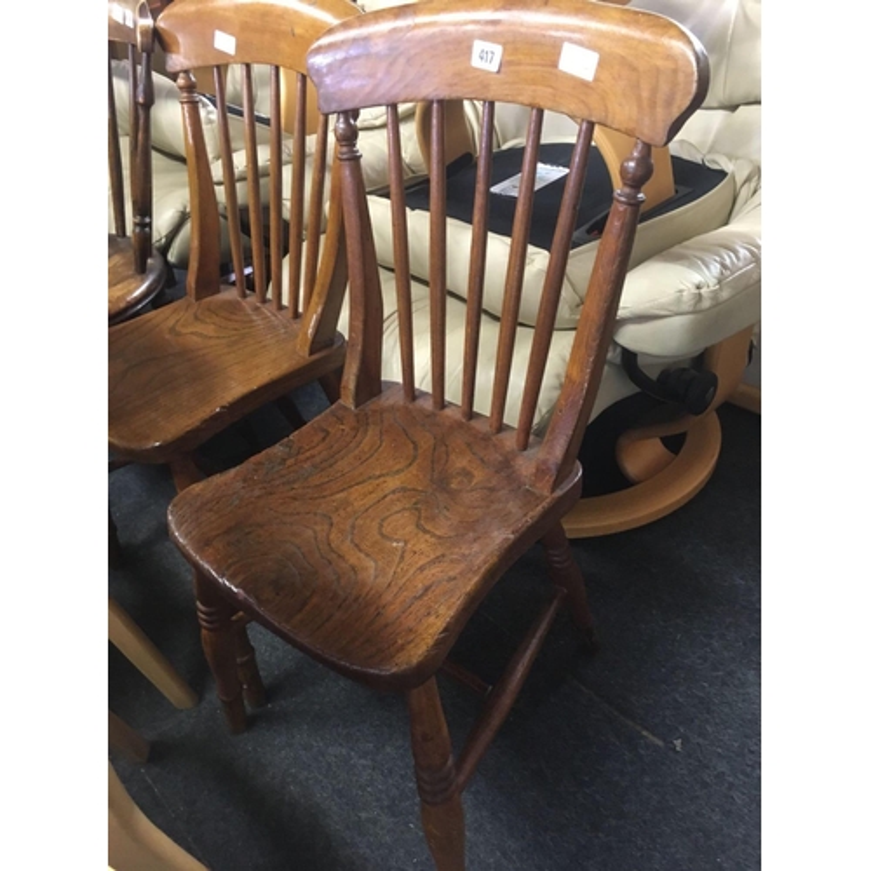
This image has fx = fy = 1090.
1. Work out how far the chair seat at (368, 533) is from the wooden recliner base at (659, 462). Report lengths in m.
0.65
2. What's the camera's distance to the wooden recliner base at (659, 462) in m?
1.60
3. Give me the depth of the chair seat at (368, 533). Report lengths in m.
1.08
4. For the chair spindle at (553, 281) and pixel (659, 326), which is farther from the camera?
pixel (659, 326)
5. At what distance from the camera does pixel (286, 46) appear in m?
1.21
6. is pixel (328, 276) nearer to camera compared to pixel (345, 549)
Write 1 for yes and 0 for no.
0
